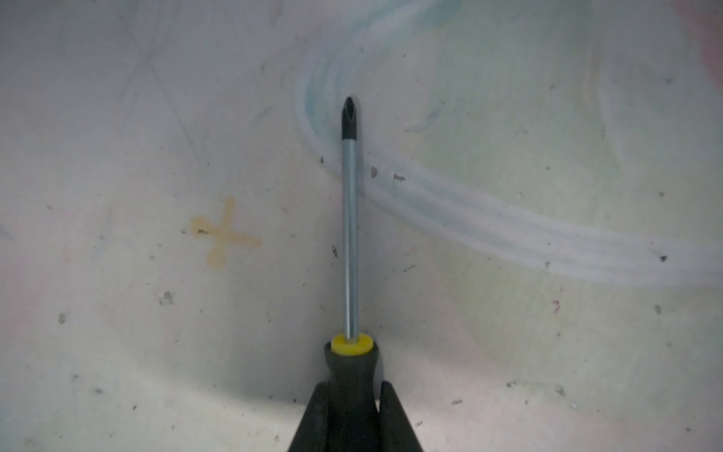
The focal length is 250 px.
[INFO] camera range to the screwdriver at x=349, y=235: 89 mm.
[INFO] pixel x=308, y=438 observed depth: 67 mm.
[INFO] depth at pixel x=633, y=296: 99 mm.
[INFO] camera-to-pixel x=292, y=390 distance: 96 mm.
[INFO] pixel x=105, y=310 camera distance: 89 mm.
[INFO] pixel x=647, y=173 distance from viewpoint: 93 mm.
[INFO] line length the screwdriver at x=349, y=235 to pixel x=308, y=438: 56 mm.
